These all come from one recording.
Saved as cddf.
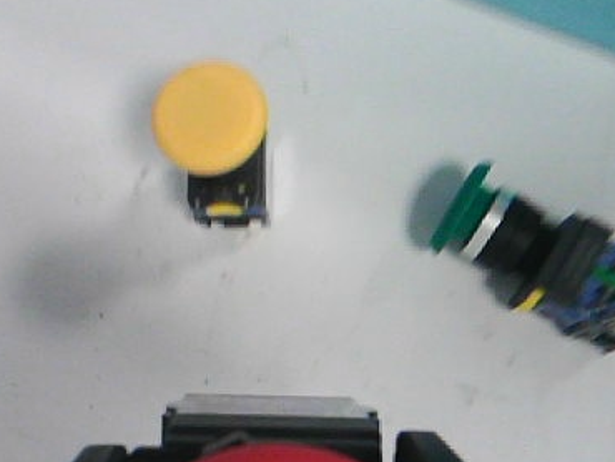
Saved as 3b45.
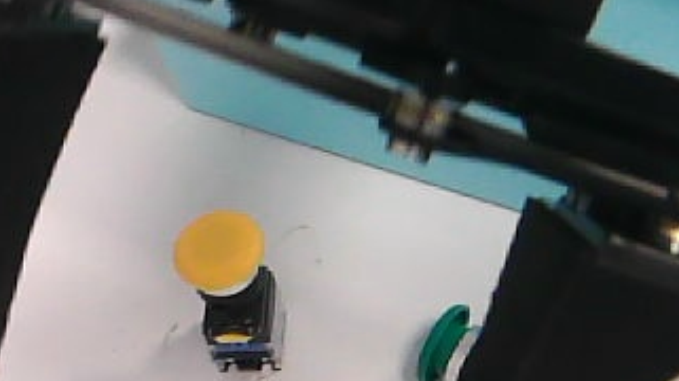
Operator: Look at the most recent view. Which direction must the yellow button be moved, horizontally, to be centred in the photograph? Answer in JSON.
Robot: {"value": "right"}
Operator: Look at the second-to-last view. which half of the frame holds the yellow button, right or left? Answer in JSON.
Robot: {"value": "left"}
